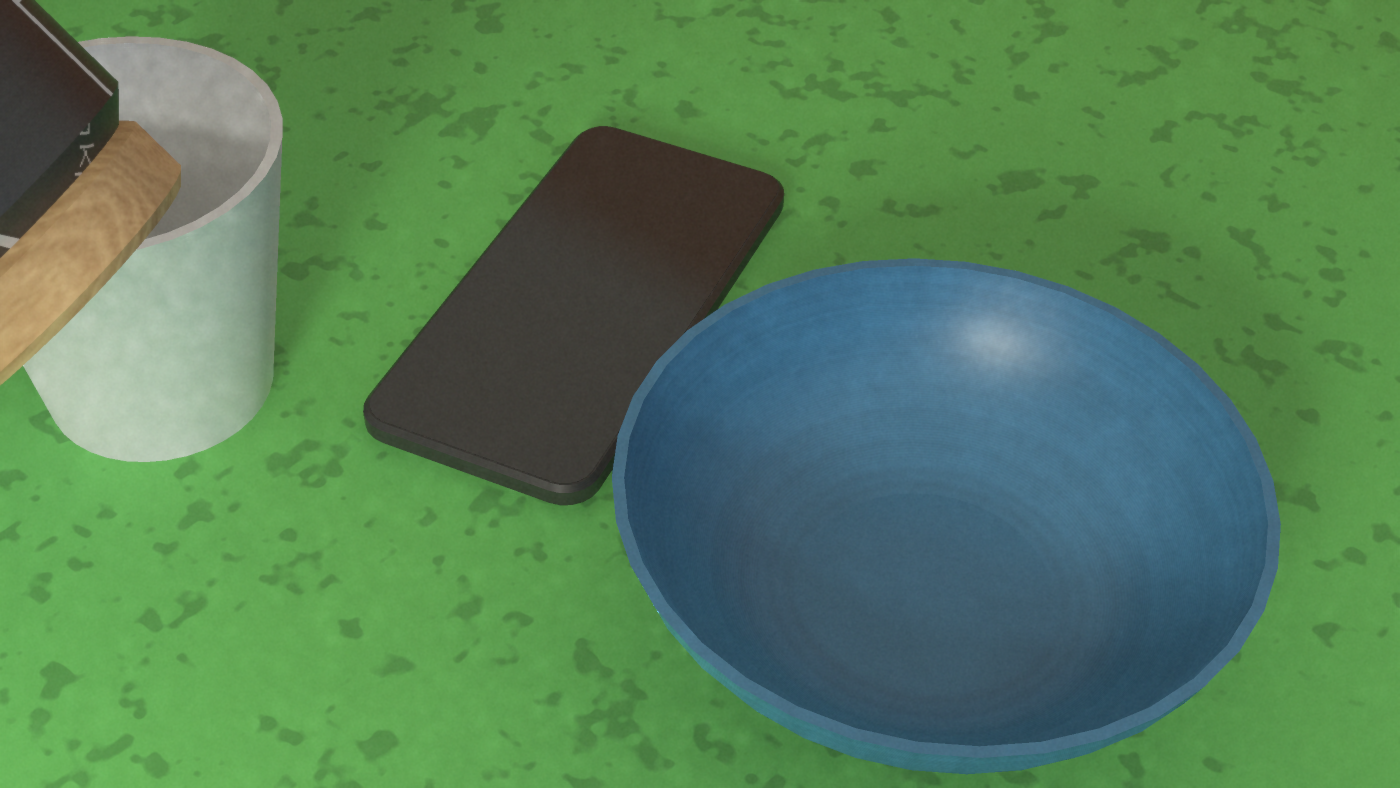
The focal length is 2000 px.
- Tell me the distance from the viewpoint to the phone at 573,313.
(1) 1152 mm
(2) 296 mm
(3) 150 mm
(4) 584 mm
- (4) 584 mm
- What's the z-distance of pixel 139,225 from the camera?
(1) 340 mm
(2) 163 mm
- (1) 340 mm
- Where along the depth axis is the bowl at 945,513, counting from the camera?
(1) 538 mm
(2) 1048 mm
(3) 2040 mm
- (1) 538 mm
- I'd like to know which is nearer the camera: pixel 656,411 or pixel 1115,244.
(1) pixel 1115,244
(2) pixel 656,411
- (2) pixel 656,411
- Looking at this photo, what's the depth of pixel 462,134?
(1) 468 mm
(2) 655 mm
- (2) 655 mm
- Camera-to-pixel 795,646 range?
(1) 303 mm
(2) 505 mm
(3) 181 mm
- (2) 505 mm
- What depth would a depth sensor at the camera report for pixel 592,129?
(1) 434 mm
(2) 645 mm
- (2) 645 mm
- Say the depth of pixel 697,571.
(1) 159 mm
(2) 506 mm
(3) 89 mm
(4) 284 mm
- (2) 506 mm
